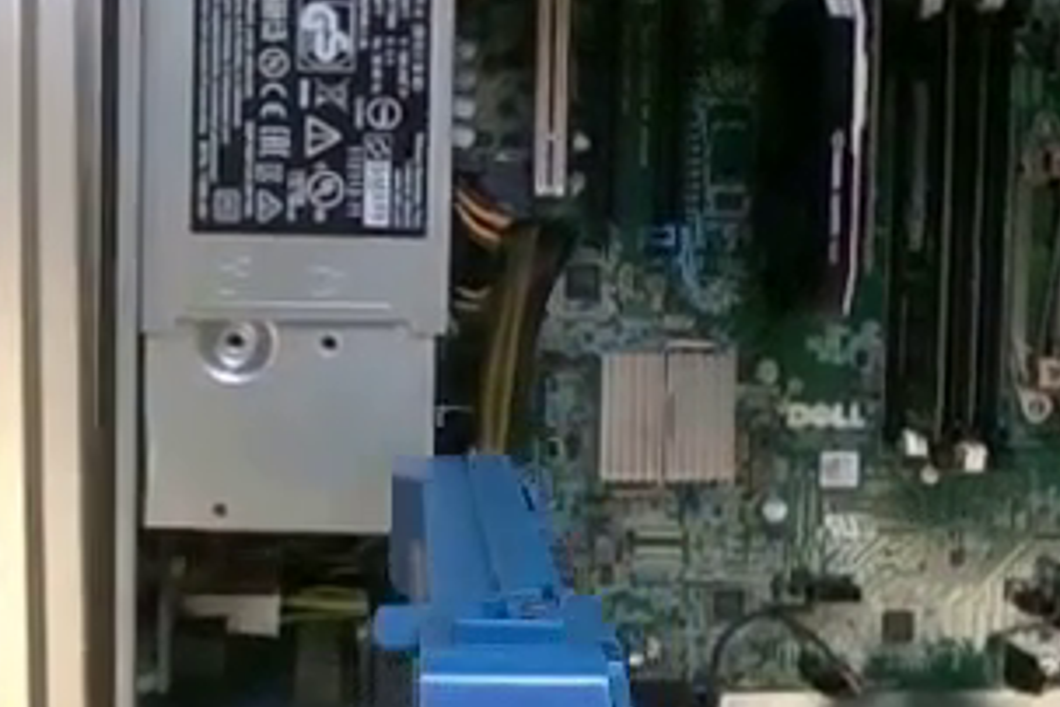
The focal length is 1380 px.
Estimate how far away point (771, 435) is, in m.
0.456
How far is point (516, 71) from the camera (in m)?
0.439
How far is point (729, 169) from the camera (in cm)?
45.1
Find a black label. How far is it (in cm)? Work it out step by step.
Position in the image: (309, 19)
Opposite edges: (199, 81), (430, 85)
Size in pixels = √((430 - 199)² + (85 - 81)²) = 231 px
Real size ≈ 4.9 cm
Distance = focal length · real size / size in pixels = 1380 · 4.9 / 231 = 29.3 cm
